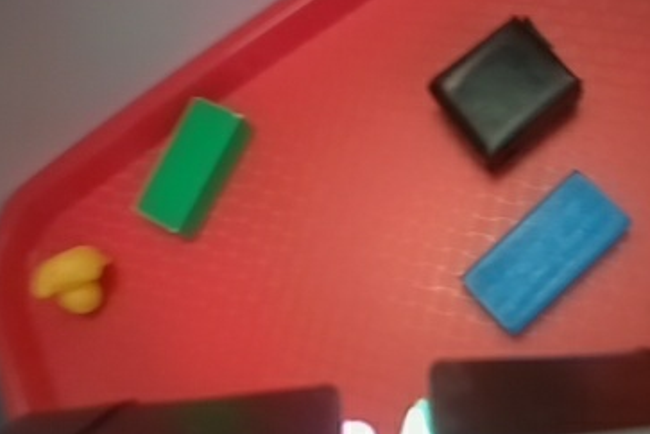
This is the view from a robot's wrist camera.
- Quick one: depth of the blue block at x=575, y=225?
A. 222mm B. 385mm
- A
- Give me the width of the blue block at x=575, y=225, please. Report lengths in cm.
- 2.9cm
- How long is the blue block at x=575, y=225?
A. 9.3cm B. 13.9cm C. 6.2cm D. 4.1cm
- C
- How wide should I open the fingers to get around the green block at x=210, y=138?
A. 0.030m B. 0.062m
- A
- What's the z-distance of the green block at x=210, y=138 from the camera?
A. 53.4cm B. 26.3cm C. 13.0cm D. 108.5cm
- B
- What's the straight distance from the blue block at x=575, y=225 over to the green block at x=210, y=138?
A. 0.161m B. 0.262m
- A
